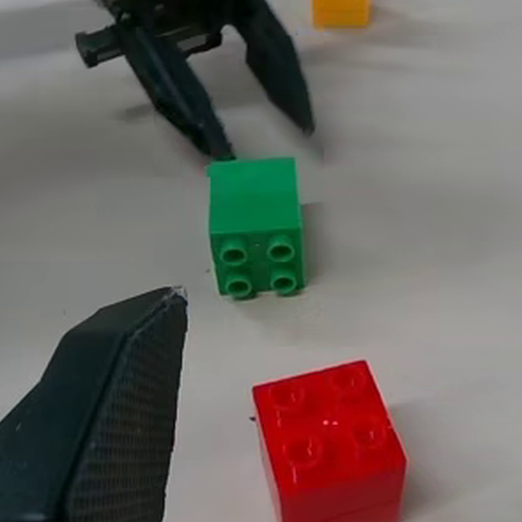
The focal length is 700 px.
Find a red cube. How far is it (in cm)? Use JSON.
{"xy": [333, 455], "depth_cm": 16.9}
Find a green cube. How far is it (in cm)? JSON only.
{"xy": [255, 197], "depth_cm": 24.1}
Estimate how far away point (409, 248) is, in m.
0.274
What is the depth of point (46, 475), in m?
0.061
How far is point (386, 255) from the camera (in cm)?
27.0
